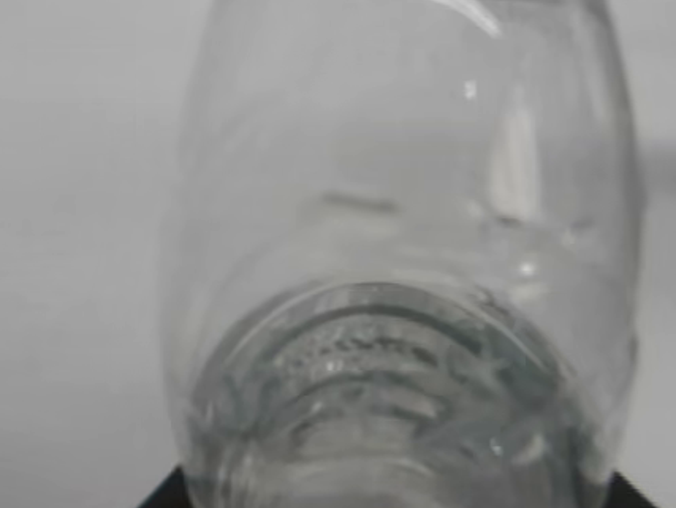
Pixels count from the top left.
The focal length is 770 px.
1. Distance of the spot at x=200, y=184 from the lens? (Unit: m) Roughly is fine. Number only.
0.31
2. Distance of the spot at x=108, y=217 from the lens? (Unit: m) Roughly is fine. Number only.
0.29
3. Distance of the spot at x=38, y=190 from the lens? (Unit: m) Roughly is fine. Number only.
0.30
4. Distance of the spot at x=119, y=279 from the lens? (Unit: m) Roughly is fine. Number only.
0.26
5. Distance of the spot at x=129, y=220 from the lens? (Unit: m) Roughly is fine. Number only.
0.29
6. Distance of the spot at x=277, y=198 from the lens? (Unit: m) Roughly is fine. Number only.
0.30
